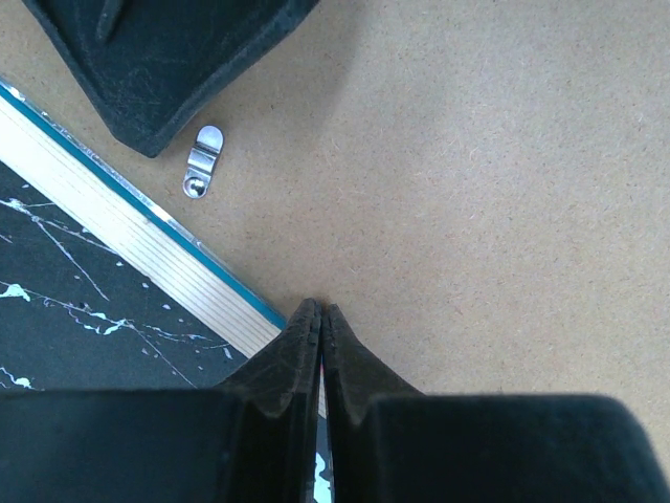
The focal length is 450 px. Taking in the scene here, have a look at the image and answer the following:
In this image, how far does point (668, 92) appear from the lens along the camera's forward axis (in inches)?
5.53

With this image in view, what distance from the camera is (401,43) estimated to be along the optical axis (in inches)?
5.21

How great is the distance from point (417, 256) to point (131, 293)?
0.100 meters

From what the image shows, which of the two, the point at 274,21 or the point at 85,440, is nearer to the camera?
the point at 85,440

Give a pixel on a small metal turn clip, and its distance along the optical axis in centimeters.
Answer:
[200,159], 13.5 centimeters

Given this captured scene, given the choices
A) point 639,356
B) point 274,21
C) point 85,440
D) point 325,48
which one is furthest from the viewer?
point 639,356

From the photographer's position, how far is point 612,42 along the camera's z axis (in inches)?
5.36

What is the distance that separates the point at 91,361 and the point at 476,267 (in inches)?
5.57

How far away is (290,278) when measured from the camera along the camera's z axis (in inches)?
5.84

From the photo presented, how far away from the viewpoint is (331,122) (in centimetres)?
13.6

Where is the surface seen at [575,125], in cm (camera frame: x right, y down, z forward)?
(7.5, -3.9, 14.1)

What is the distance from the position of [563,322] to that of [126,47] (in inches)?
6.07

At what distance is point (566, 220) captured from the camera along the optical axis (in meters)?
0.149

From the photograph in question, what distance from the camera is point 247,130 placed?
135 millimetres

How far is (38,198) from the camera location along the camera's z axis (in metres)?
0.148

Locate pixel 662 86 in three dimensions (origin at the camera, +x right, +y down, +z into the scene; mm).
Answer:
(101, -51, 140)

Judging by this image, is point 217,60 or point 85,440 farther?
point 217,60

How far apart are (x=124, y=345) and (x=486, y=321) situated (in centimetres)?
12.9
